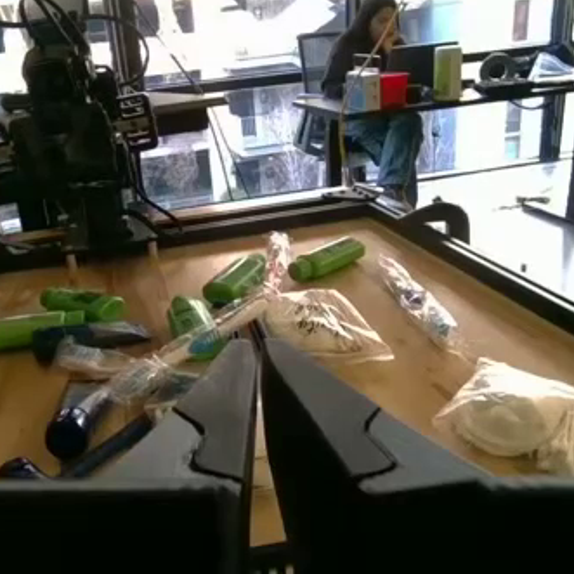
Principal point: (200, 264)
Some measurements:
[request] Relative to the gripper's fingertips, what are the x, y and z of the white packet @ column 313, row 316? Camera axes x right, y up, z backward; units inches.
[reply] [3.0, -1.1, -14.3]
